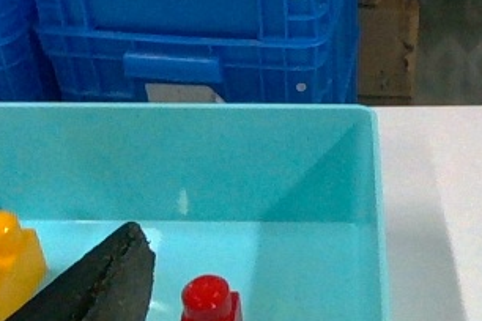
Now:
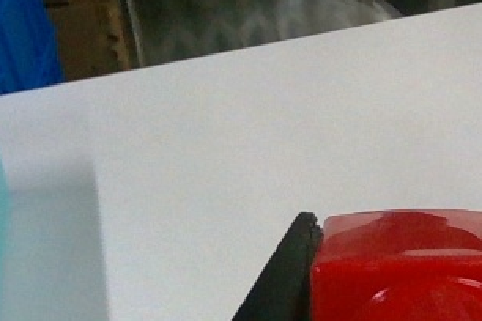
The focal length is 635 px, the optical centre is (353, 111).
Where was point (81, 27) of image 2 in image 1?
[381, 32]
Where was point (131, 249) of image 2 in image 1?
out of view
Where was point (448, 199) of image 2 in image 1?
out of view
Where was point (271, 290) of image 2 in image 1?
on the gripper
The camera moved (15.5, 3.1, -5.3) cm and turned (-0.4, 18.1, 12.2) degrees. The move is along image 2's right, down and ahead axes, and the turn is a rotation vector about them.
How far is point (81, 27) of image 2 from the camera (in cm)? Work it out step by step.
In image 1: (381, 32)
Lens distortion: small
Corrected for the turn = (381, 32) rotated by (0.4, -18.1, -12.2) degrees = (158, 42)
Disparity in x = 158 - 81 = 77 px
Pixels from centre = 158 - 353 = -195 px
Depth = (focal length · move right - pixels from centre · move ahead) / disparity = (635 · 15.5 - (-195) · (-5.3)) / 77 = (9842.5 - 1033.5) / 77 = 8809 / 77 = 114.4 cm
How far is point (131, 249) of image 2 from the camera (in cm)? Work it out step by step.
In image 1: out of view, so can't triangulate
Estimated depth ≈ 46.7 cm
